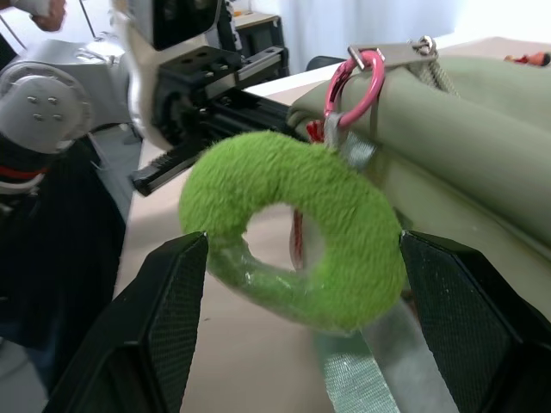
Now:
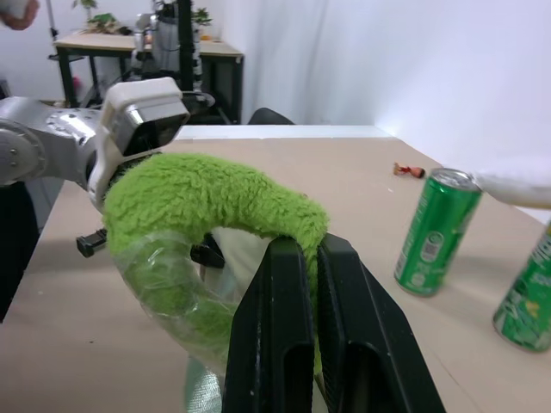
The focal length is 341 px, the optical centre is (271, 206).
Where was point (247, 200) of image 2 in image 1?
moved
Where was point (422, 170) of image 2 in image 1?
[545, 55]
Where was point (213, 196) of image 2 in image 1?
moved
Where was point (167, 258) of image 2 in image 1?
moved
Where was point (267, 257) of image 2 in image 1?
on the gripper
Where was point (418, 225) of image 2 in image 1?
out of view
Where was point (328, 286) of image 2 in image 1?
on the gripper
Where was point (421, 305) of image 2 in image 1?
out of view
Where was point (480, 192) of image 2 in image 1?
out of view
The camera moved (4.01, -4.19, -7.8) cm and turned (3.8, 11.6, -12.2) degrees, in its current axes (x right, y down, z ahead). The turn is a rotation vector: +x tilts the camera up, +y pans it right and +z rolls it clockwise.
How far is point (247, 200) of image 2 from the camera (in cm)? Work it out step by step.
Match in image 1: it moved, so can't triangulate
Depth by eye ~ 9.2 cm
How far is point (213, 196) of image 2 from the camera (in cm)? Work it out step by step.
Match in image 1: it moved, so can't triangulate
Depth by eye ~ 9.3 cm
